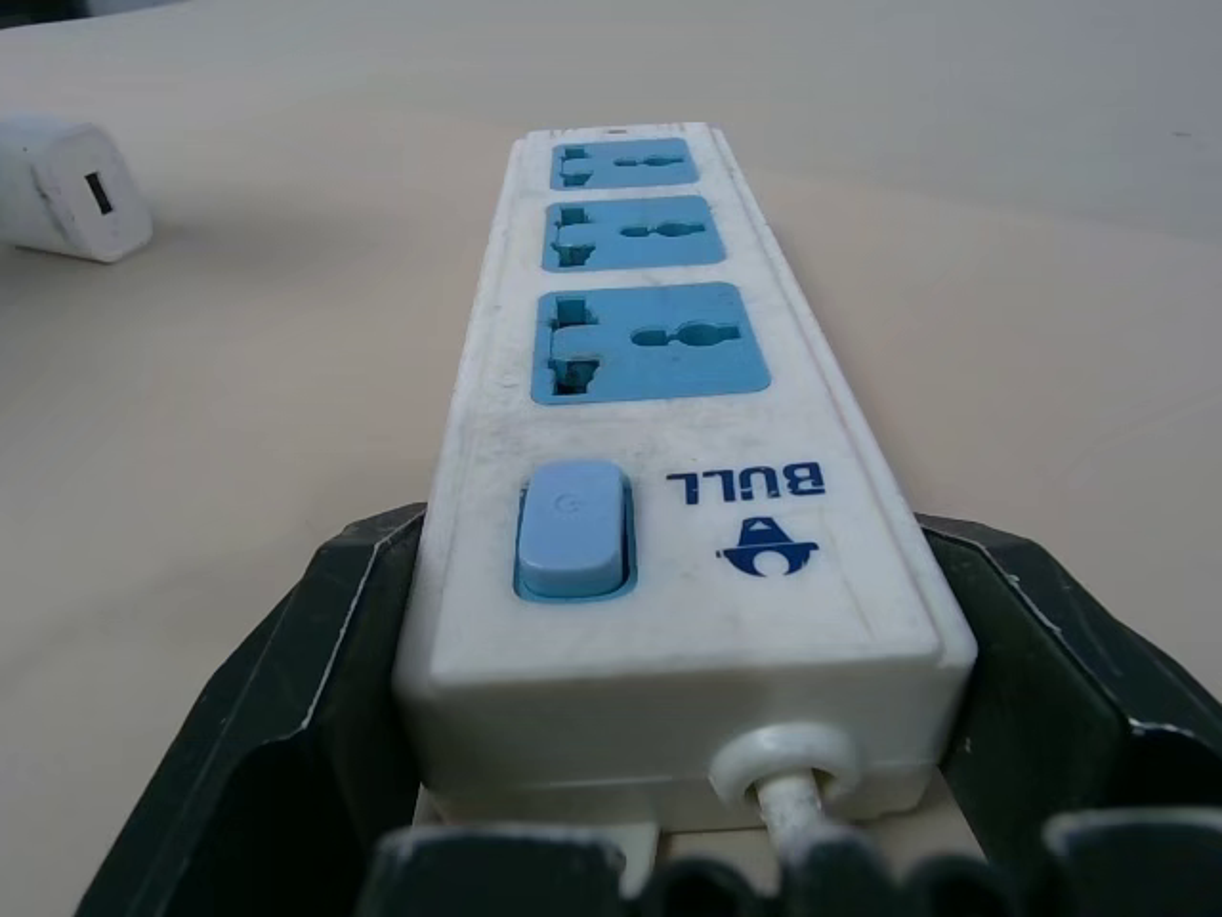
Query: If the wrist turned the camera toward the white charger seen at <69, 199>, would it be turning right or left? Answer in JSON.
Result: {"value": "left"}
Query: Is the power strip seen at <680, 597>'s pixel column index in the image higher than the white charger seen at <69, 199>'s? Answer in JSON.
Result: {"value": "yes"}
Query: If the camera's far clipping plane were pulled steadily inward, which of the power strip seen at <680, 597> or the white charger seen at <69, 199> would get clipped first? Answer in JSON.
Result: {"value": "the white charger"}
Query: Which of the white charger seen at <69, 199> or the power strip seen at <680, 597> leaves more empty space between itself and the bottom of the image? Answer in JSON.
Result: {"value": "the white charger"}
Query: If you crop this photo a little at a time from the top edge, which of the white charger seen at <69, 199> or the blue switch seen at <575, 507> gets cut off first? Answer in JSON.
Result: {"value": "the white charger"}
